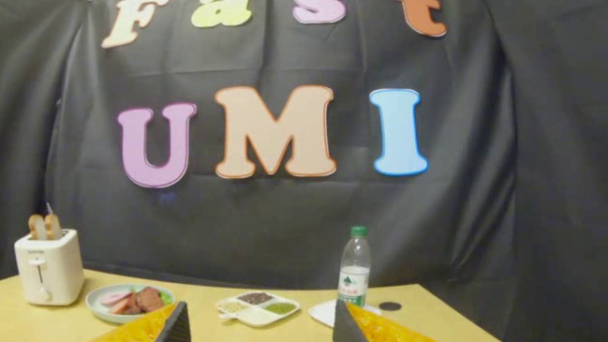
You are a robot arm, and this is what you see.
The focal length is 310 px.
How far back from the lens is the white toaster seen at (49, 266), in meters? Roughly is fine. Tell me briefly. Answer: It's about 0.46 m away.
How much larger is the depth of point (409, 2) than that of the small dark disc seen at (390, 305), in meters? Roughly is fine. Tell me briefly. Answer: Approximately 0.31 m.
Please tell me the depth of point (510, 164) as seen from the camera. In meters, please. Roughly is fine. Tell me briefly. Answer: Somewhere near 0.85 m.
